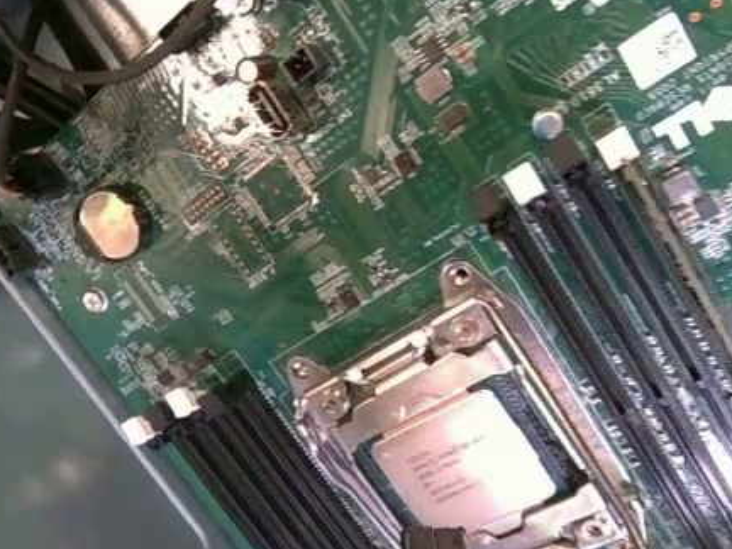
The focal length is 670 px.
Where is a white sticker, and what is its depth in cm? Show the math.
Position in the image: (659, 51)
Opposite edges: (643, 29), (671, 73)
Size in the image = √((671 − 643)² + (73 − 29)²) = 52 px
Real size ≈ 1.2 cm
Depth = focal length × real size ÷ size in the image = 670 × 1.2 ÷ 52 = 15.5 cm
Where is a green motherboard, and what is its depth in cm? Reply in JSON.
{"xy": [353, 131], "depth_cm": 17.1}
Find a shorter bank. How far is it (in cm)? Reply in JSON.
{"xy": [258, 470], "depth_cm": 21.5}
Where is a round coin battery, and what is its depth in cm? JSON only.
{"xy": [110, 224], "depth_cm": 19.3}
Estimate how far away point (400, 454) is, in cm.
19.4
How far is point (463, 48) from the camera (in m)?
0.157
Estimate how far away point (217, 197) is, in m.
0.187
